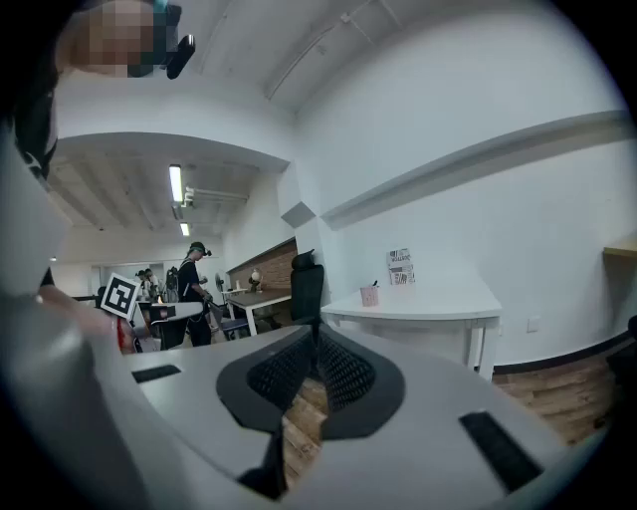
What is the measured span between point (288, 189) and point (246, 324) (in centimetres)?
168.5

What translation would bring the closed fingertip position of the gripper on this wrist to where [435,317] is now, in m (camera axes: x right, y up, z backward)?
(0.422, -0.180, -0.330)

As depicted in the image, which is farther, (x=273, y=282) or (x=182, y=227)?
(x=182, y=227)

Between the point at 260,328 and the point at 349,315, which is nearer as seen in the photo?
the point at 349,315

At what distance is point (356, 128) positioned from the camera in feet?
3.493

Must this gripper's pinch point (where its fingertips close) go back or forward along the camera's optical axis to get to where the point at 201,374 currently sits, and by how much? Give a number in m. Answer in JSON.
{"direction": "back", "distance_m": 0.062}

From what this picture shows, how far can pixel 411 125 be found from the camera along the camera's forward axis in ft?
2.458

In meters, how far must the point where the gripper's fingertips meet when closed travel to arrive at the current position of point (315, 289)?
1.179

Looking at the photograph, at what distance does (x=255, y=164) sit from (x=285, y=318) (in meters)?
2.248

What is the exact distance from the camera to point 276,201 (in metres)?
2.205

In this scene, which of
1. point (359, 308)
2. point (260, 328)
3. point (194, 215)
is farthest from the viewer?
point (194, 215)

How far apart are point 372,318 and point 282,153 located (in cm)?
170.7

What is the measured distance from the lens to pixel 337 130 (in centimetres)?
120.8

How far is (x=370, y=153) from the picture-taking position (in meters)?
1.006

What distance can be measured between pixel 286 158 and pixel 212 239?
554.0 centimetres

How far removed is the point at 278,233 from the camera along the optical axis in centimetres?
216.2

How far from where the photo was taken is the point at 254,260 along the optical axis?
318.9 cm

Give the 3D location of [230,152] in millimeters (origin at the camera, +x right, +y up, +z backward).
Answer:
(-855, 955, -1169)

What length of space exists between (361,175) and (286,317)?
7.446 ft

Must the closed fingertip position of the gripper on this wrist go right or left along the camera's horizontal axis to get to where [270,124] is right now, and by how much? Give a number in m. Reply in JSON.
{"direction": "left", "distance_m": 0.569}

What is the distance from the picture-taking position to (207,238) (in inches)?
204.94

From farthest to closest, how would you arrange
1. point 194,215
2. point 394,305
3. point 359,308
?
1. point 194,215
2. point 359,308
3. point 394,305

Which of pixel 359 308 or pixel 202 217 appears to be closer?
pixel 359 308

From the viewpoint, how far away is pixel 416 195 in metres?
0.943

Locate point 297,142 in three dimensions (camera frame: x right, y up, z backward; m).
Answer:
(-0.278, 1.362, -1.628)

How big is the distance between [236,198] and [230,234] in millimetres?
1784

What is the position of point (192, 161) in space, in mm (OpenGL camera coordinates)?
(-2225, 1587, -1937)
